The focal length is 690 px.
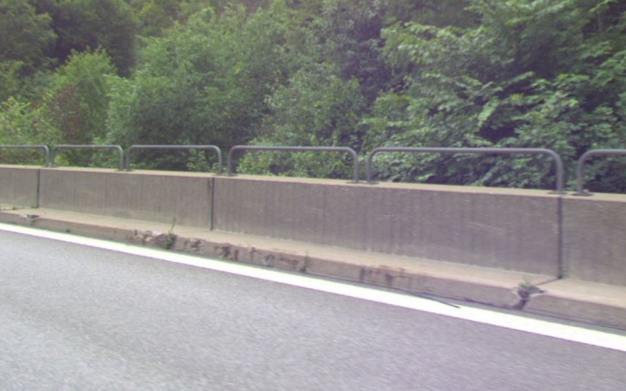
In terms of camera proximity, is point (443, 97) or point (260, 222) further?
point (443, 97)

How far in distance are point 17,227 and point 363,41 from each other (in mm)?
10598

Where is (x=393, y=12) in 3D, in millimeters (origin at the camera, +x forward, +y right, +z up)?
(19364, 2310, 5102)

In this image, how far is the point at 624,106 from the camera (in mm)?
10684

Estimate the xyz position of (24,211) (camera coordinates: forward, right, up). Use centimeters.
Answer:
(1308, -517, -23)

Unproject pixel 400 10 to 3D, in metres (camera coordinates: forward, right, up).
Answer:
(19.08, 2.48, 5.09)

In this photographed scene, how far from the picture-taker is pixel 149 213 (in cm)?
1048

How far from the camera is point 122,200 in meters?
11.0

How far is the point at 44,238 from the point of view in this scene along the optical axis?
10714mm

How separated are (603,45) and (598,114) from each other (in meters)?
1.32

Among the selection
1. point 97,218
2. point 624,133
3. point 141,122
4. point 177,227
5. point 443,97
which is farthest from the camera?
point 141,122

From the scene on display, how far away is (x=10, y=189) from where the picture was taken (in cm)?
1371

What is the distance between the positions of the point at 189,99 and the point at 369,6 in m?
12.7

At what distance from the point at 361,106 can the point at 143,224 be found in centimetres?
809

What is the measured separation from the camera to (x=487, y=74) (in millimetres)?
14683

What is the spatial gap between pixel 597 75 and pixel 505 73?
1686 mm

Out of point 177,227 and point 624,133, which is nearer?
point 177,227

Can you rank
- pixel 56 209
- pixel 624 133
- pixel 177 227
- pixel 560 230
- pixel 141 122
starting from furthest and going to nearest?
pixel 141 122 > pixel 56 209 > pixel 624 133 > pixel 177 227 > pixel 560 230

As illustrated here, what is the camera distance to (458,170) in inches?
494

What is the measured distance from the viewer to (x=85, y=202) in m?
11.7

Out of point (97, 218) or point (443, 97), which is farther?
point (443, 97)

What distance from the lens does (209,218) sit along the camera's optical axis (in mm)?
9465

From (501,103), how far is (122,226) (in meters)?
6.31
